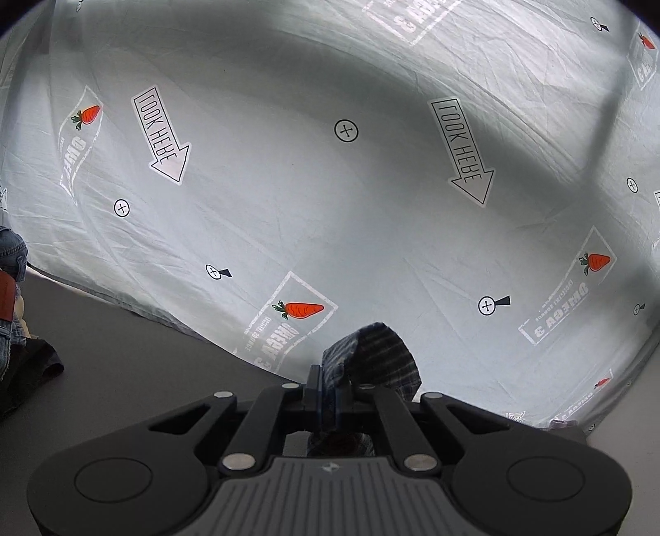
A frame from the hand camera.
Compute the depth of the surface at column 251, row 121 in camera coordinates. roughly 12.3 in
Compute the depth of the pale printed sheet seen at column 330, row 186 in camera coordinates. roughly 13.7 in
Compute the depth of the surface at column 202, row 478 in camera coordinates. roughly 2.1 in
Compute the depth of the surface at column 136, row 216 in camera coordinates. roughly 15.0 in
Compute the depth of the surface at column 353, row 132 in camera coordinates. roughly 12.6 in
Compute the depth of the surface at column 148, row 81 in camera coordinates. roughly 11.1 in
